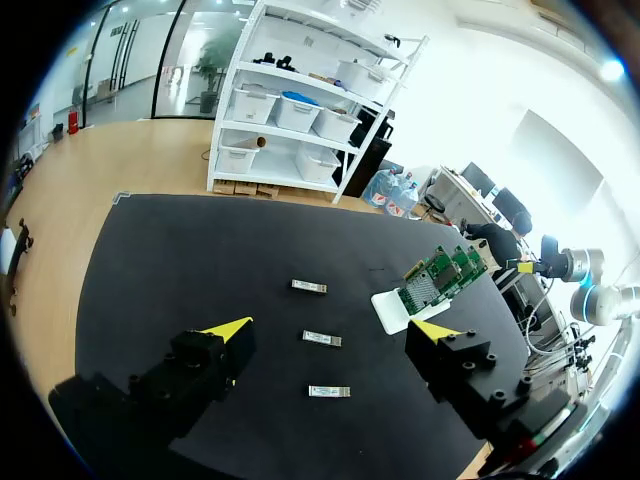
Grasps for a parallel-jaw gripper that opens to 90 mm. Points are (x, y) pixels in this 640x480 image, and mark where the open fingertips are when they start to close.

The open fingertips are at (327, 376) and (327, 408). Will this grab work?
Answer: Yes

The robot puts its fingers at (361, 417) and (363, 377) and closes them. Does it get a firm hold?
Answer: No

